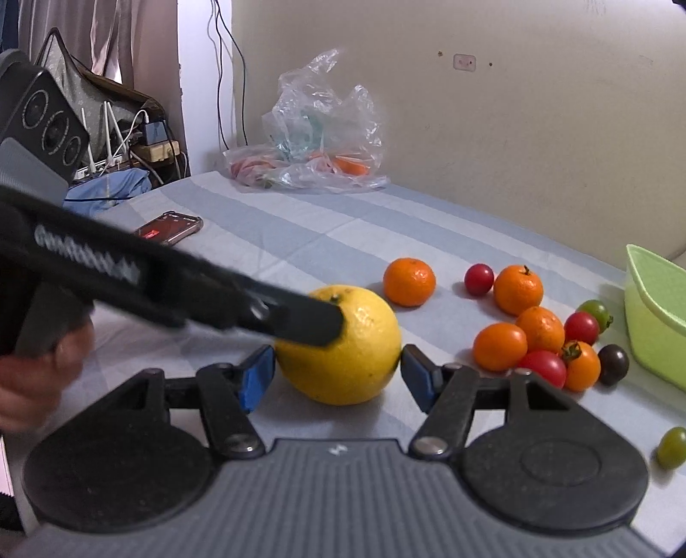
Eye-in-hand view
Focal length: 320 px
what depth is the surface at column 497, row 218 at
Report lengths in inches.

16.6

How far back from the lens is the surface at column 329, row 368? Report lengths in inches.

5.4

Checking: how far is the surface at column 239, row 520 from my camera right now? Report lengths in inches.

1.4

